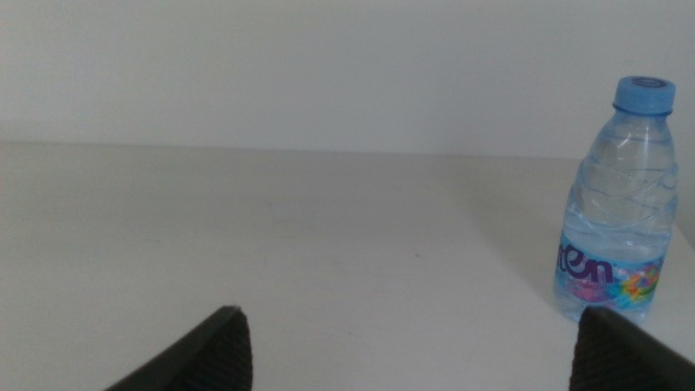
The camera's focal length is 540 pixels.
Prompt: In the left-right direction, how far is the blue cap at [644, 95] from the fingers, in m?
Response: 0.136 m right

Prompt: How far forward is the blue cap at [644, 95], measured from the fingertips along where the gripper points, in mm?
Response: roughly 204 mm

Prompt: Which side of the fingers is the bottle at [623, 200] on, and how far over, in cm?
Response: 13.3 cm right

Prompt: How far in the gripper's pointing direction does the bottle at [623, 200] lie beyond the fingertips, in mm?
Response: roughly 204 mm

